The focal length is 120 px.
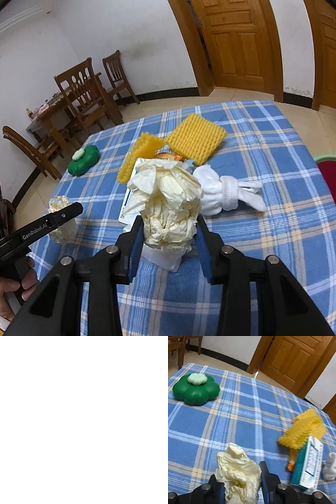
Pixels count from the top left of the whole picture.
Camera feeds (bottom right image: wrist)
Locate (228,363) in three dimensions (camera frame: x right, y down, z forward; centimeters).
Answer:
(-37.8, -97.6, 184.7)

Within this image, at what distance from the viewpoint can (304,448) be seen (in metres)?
0.175

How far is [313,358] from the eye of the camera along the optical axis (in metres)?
1.484

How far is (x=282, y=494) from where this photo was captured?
6.5 cm

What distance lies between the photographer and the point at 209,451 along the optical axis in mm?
154

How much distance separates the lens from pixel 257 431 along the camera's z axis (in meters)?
0.214

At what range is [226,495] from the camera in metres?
0.075

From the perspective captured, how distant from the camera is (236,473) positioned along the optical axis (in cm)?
8.2

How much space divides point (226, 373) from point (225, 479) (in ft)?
1.030

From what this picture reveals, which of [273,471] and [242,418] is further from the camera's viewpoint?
[242,418]

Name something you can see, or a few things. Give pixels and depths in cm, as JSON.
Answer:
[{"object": "crumpled cream paper wad", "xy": [236, 480], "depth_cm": 8.0}, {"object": "green flower-shaped container", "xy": [196, 389], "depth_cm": 19.3}]

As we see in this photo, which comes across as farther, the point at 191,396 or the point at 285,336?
the point at 285,336

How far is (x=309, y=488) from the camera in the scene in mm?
139

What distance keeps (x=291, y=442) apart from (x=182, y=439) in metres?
0.163

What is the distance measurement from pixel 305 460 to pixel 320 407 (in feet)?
6.060

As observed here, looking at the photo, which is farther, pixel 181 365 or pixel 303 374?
pixel 303 374

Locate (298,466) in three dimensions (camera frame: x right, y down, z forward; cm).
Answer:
(7.2, 6.9, 16.4)

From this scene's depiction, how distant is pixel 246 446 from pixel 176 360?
2017 millimetres
